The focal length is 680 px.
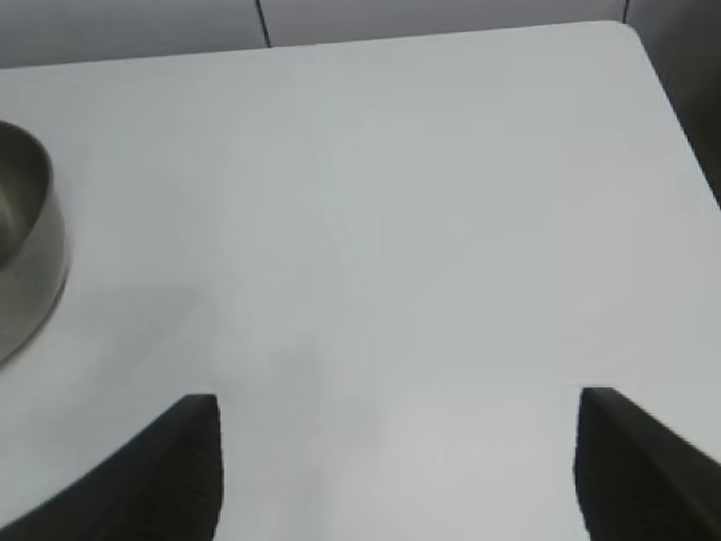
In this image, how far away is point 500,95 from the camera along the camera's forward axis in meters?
0.532

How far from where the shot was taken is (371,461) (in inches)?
13.37

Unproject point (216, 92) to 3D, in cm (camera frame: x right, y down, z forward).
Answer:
(-11.2, -14.0, 54.3)

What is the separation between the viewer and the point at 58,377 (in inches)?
14.82

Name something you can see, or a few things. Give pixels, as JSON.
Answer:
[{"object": "bowl", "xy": [2, 255]}]

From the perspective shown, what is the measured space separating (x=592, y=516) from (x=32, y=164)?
41.3cm

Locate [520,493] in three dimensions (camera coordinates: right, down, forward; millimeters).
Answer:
(76, 107, 327)

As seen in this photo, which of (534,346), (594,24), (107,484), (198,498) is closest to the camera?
(107,484)

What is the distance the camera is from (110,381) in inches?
14.72

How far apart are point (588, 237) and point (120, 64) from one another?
39.5 cm

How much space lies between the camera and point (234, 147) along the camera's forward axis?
1.637 ft

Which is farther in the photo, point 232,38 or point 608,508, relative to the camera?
point 232,38

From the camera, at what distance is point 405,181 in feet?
1.547

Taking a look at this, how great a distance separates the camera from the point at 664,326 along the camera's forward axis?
386 millimetres

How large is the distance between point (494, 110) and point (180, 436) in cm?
46.1

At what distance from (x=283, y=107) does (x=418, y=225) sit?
160mm

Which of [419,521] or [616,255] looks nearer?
[419,521]

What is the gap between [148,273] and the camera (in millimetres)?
423
